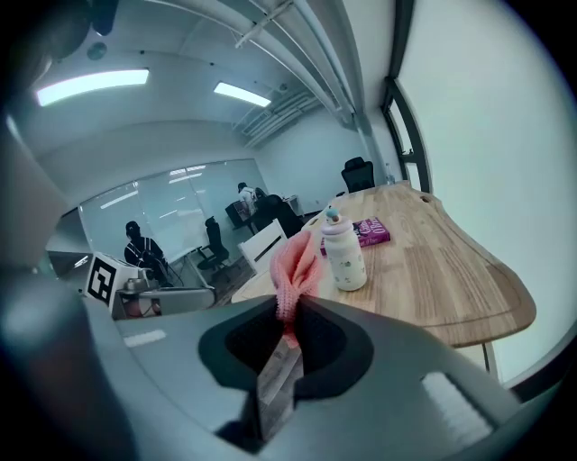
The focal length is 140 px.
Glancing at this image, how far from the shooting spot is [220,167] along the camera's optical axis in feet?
9.955

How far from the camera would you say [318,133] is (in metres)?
2.974

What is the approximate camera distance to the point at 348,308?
7.5 cm

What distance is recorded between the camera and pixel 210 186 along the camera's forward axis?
279.2 cm

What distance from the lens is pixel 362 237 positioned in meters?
0.431

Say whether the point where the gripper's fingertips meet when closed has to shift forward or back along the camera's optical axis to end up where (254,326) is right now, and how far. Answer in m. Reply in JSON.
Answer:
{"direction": "back", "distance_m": 0.040}

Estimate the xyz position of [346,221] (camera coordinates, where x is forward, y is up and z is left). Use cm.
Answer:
(25.6, 1.3, -10.9)

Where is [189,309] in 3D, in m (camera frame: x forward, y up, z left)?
(0.134, -0.104, 0.129)

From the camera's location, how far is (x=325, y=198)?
363.4 centimetres

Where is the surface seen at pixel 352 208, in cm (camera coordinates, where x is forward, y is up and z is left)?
(85.8, 12.9, -41.2)

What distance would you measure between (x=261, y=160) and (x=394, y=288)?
15.267 ft

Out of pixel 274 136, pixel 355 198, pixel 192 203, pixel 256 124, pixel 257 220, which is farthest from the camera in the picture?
pixel 274 136

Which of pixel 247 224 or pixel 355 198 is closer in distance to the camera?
pixel 355 198

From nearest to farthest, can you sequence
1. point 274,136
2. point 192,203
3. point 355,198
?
point 355,198
point 192,203
point 274,136

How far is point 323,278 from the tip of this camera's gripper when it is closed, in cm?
29.8

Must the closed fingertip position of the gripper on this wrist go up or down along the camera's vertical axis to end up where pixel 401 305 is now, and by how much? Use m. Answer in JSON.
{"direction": "down", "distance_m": 0.096}

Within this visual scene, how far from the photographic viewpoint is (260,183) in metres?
4.101

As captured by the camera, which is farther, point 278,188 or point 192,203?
point 278,188

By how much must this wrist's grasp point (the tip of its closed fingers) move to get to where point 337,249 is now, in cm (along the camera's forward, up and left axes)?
(15.6, 0.9, -10.0)

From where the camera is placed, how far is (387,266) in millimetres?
304

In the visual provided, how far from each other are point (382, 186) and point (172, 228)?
3.227 meters

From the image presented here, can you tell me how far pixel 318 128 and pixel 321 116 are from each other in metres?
0.302

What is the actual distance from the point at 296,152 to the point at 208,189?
2.445m

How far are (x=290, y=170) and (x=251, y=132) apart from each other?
1528mm

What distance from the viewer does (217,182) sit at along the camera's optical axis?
2944 mm

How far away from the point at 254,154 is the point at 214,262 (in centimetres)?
350.3

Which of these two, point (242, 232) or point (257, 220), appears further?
point (242, 232)
